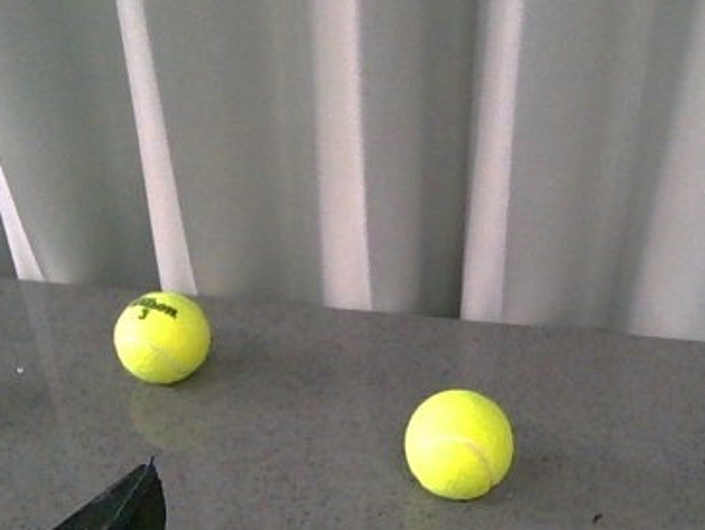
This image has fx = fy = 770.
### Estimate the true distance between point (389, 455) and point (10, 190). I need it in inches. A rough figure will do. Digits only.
16

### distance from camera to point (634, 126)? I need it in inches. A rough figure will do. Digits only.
24

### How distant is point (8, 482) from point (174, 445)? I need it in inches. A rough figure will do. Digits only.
4

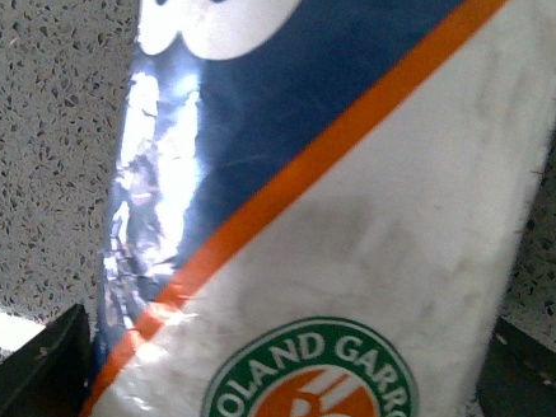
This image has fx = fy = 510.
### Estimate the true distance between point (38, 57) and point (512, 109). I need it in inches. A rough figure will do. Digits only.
5

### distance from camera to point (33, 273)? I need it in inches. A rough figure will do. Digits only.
6

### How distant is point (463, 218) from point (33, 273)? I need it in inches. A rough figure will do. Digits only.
5

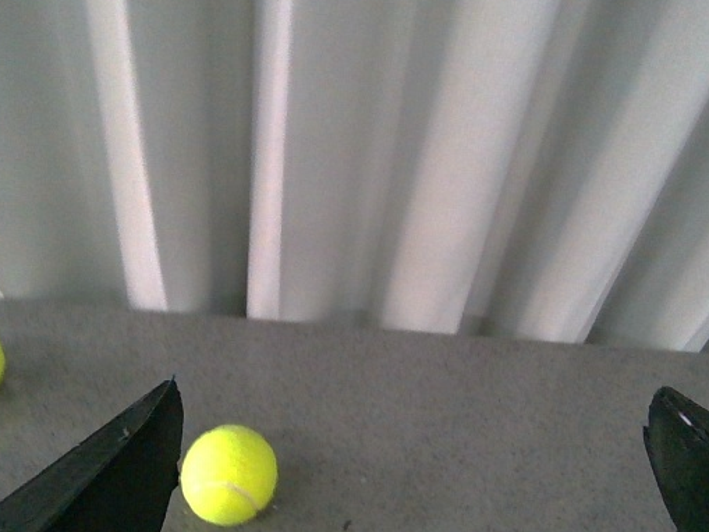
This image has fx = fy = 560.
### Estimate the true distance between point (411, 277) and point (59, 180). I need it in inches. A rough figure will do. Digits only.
14

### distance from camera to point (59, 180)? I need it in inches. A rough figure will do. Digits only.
21

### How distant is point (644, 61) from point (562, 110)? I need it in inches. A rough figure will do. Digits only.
3

